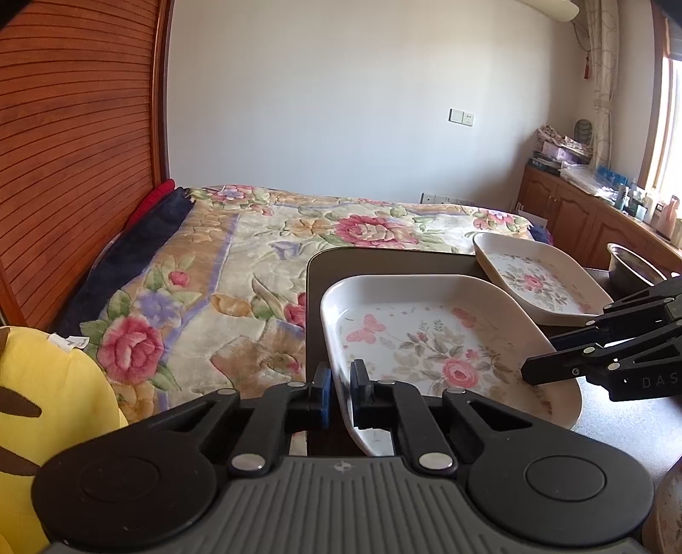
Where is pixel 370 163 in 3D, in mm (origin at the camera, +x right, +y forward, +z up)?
(161, 1799, 799)

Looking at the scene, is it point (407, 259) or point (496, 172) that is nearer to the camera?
point (407, 259)

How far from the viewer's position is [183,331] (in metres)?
0.481

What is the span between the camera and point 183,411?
0.245ft

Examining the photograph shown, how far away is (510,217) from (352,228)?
771mm

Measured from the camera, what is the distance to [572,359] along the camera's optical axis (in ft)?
0.433

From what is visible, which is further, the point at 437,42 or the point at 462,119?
the point at 462,119

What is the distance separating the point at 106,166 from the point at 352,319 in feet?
2.371

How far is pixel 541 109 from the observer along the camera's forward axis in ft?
5.224

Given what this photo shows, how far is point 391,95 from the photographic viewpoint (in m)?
1.561

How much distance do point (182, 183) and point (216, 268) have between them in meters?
1.453

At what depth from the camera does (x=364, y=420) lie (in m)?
0.094

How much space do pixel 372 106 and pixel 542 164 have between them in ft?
3.871

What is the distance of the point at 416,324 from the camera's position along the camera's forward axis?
19.4 cm

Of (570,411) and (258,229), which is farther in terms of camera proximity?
(258,229)

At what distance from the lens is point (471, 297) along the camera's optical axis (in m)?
0.206

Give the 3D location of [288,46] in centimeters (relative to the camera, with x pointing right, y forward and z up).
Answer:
(-30.1, 133.1, 137.7)

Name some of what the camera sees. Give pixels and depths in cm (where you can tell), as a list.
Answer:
- floral cover (255,255): 73.3 cm
- steel bowl (630,264)
- yellow plush toy (43,383)
